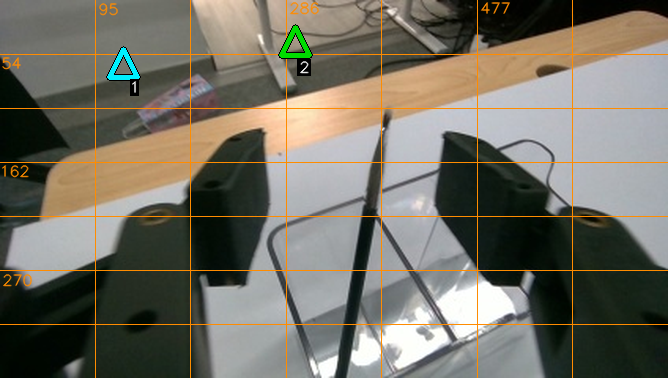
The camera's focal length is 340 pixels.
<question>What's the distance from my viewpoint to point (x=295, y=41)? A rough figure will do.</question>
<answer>177 centimeters.</answer>
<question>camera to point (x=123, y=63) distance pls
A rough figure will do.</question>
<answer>143 centimeters.</answer>
